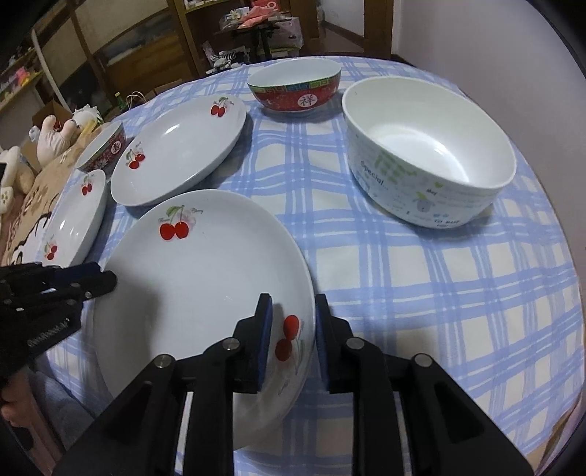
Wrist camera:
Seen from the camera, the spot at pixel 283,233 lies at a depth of 13 centimetres.
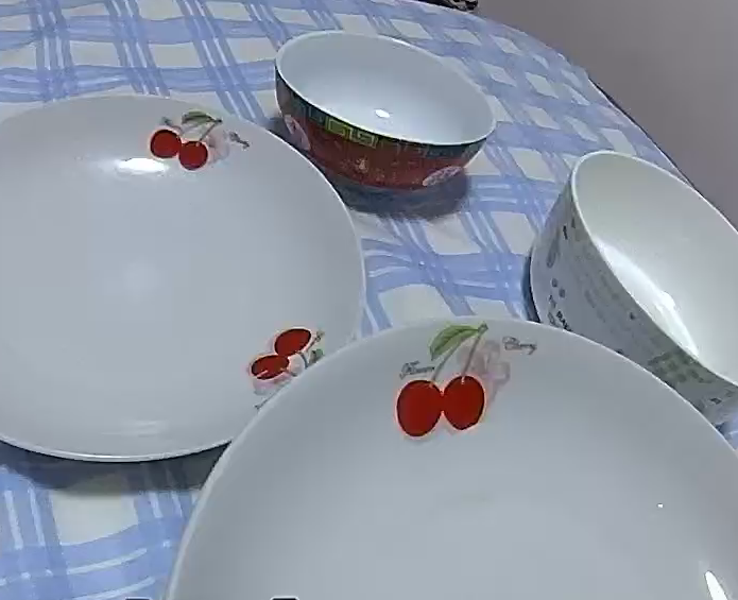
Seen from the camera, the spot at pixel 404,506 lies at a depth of 16 centimetres.
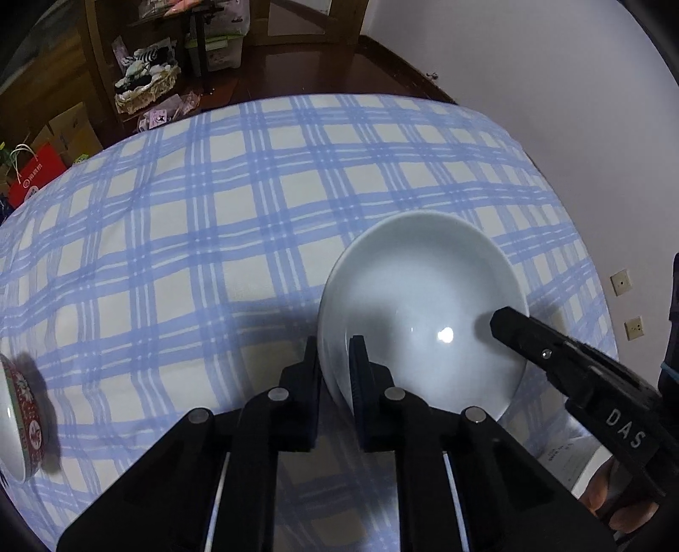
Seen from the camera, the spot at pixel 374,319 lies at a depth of 14 centimetres.
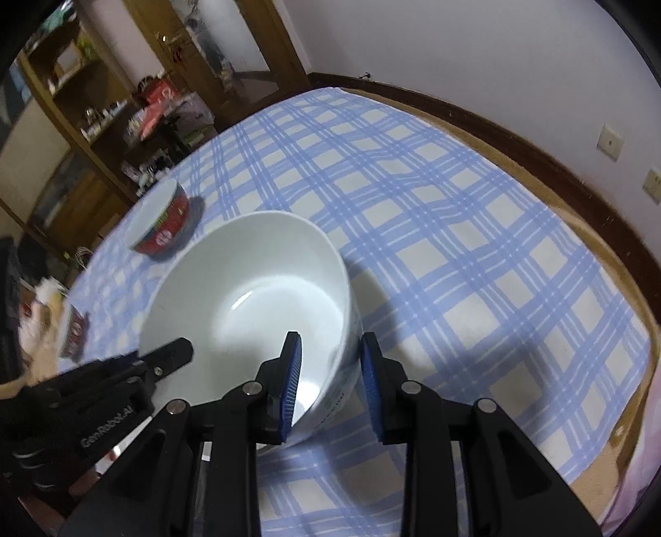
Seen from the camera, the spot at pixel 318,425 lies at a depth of 11 centimetres.
